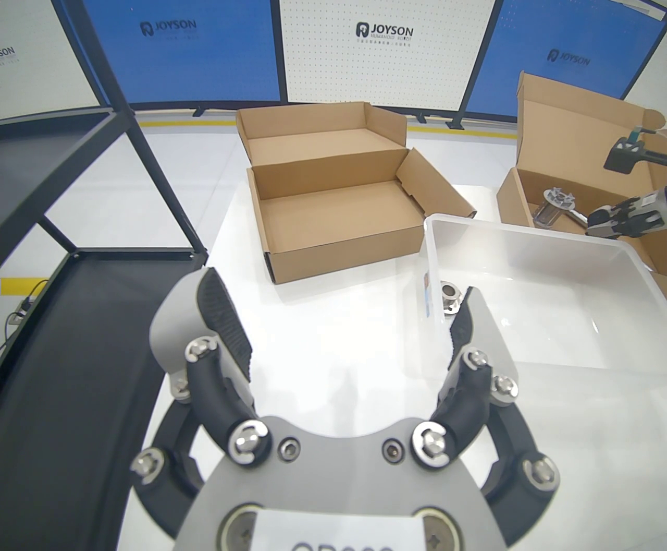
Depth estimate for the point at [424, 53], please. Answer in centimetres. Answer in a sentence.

The point at [424, 53] has a depth from the camera of 156.8 cm.

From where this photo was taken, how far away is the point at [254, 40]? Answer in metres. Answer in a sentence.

In camera coordinates, the point at [254, 40] has a depth of 1.553 m.

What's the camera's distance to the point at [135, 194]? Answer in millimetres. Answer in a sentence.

From the lens, the point at [135, 194] is about 1399 mm away.

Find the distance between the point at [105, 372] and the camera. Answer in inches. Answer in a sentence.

Seen from the camera, the point at [105, 372] lies at a depth of 17.3 in.

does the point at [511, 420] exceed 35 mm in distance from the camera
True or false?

true

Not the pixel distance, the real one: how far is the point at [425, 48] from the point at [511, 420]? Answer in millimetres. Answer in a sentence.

The distance of the point at [425, 48] from the point at [511, 420] is about 2216 mm.

